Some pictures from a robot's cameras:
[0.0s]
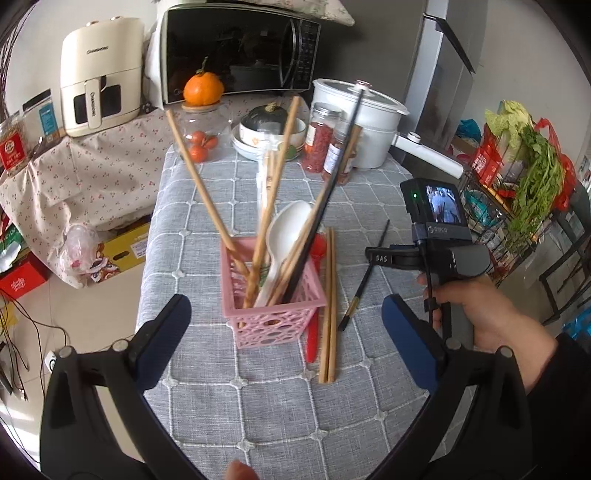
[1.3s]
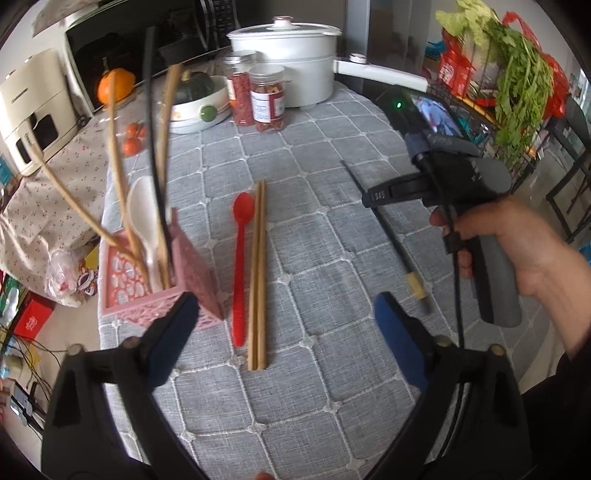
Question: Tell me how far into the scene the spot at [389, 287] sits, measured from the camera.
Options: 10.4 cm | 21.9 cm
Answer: 21.9 cm

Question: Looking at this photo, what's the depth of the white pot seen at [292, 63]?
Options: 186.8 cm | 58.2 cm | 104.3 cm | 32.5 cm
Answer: 32.5 cm

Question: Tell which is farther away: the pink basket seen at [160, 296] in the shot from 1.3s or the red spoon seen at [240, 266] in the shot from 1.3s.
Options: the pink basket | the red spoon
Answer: the red spoon

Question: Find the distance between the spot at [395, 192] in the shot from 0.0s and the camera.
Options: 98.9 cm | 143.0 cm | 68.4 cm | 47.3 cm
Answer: 47.3 cm

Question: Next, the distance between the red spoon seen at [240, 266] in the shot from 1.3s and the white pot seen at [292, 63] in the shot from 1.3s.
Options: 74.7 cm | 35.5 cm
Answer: 35.5 cm

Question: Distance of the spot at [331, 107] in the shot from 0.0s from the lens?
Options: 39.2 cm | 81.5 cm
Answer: 39.2 cm

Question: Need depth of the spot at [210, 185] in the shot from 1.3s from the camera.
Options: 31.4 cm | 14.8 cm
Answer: 31.4 cm

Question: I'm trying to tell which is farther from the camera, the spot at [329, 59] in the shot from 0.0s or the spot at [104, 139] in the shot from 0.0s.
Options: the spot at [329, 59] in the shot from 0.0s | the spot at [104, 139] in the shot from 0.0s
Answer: the spot at [329, 59] in the shot from 0.0s

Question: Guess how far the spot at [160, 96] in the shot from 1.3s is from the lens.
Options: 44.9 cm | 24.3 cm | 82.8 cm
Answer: 44.9 cm

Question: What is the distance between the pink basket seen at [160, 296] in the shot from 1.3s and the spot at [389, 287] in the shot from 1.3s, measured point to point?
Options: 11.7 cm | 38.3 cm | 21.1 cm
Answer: 21.1 cm

